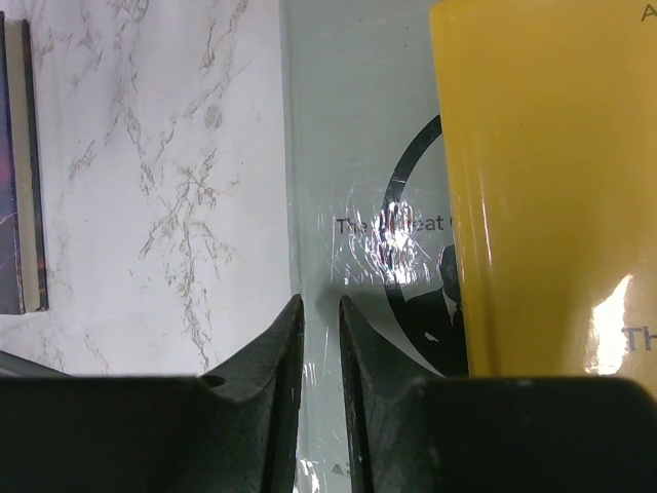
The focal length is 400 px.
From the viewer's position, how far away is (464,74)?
11.4cm

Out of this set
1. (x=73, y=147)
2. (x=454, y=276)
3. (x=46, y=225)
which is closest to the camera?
(x=454, y=276)

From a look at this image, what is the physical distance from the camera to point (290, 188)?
17.6 centimetres

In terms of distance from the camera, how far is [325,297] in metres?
0.16

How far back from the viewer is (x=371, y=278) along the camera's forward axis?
0.15 meters

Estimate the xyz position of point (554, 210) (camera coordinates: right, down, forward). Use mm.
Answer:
(60, -10, 104)

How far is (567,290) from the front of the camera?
103 mm

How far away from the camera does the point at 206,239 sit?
0.22 m

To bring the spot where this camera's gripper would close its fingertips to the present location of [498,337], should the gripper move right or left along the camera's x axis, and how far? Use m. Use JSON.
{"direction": "right", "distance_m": 0.050}

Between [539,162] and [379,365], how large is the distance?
6.9cm

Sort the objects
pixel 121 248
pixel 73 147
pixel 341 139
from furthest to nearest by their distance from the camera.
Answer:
pixel 73 147, pixel 121 248, pixel 341 139

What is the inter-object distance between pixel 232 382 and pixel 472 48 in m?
0.11

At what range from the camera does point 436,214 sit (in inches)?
5.27

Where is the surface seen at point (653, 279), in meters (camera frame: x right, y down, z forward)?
(0.078, 0.008, 0.094)

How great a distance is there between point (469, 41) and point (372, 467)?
0.363 feet

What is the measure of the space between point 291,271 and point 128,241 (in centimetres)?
12.8

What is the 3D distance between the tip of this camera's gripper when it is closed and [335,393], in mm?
40

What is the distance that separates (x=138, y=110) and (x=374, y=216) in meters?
0.18

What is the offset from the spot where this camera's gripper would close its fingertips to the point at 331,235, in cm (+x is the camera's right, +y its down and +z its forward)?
(0.4, -2.5, 0.7)

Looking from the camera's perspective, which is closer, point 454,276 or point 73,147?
point 454,276

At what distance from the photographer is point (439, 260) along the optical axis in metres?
0.13

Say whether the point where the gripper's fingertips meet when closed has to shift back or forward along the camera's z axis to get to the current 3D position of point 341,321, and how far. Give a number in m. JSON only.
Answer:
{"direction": "back", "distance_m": 0.024}

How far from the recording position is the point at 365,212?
148mm

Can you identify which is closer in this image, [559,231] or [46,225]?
[559,231]

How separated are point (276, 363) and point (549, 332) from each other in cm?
7.2

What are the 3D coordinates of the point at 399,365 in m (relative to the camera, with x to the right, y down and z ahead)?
(0.015, 0.025, 0.085)

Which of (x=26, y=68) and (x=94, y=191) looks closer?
(x=94, y=191)
